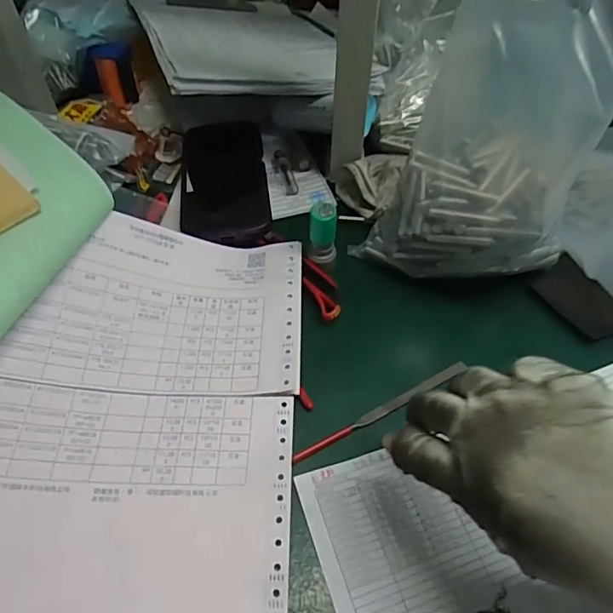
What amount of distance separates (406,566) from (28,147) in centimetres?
37.3

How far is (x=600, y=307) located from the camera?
0.376 meters

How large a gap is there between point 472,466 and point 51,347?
0.283m

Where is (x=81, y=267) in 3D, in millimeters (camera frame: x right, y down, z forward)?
(-166, -29, 365)

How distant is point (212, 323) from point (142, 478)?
4.79 inches

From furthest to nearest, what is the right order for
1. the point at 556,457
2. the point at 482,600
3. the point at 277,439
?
the point at 277,439 > the point at 482,600 > the point at 556,457

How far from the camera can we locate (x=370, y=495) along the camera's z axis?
0.306 m

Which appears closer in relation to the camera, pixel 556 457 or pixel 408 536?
pixel 556 457

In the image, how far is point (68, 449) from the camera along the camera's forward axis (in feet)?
1.035

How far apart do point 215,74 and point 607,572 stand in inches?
17.68

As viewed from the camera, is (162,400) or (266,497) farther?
(162,400)

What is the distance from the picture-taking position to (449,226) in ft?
1.170

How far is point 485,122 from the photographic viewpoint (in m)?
0.394

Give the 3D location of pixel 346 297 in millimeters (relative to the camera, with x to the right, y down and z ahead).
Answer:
(38, -8, 469)

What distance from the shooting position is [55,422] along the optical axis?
12.70 inches

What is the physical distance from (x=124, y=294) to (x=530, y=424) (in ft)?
0.966

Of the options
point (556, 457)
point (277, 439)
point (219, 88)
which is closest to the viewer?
point (556, 457)

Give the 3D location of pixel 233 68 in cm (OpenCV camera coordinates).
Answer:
(-6.9, -22.4, 46.6)

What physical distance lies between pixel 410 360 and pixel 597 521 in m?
0.274

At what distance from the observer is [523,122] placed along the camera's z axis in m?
0.373

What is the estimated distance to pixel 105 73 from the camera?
21.70 inches

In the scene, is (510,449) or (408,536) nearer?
(510,449)

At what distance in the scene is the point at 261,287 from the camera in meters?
0.399
